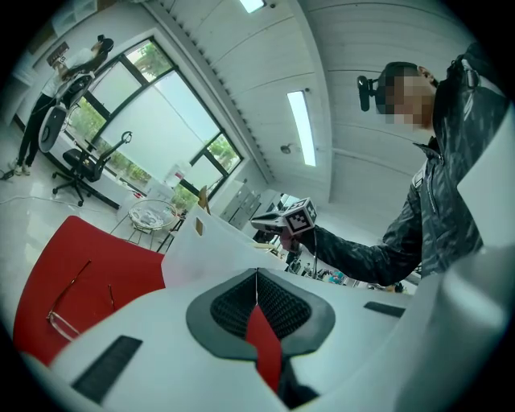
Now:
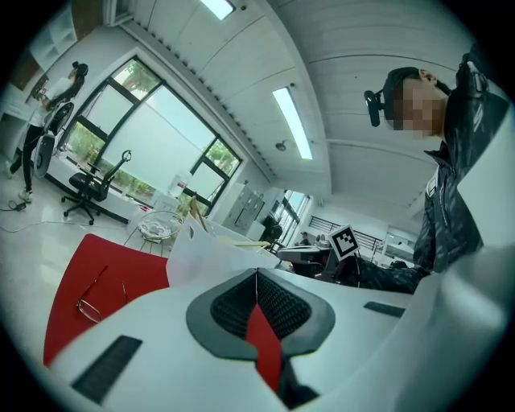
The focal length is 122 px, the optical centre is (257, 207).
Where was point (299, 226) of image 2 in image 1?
hidden
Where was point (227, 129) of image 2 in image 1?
[233, 124]
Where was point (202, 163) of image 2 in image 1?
[203, 156]
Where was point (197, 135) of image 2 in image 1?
[201, 127]
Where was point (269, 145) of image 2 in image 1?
[273, 146]
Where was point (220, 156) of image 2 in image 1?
[220, 152]
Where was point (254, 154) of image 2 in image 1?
[256, 154]
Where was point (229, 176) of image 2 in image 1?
[228, 173]
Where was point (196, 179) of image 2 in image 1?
[195, 171]
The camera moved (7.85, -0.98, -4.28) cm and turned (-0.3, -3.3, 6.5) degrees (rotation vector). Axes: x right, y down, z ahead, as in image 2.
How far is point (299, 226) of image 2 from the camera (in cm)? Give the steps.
Same point in image 1: hidden, so can't triangulate
Depth by eye ≈ 527.4 cm
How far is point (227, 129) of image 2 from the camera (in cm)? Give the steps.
Same point in image 1: (233, 124)
Lens distortion: too large to triangulate
Depth by eye ≈ 257.1 cm
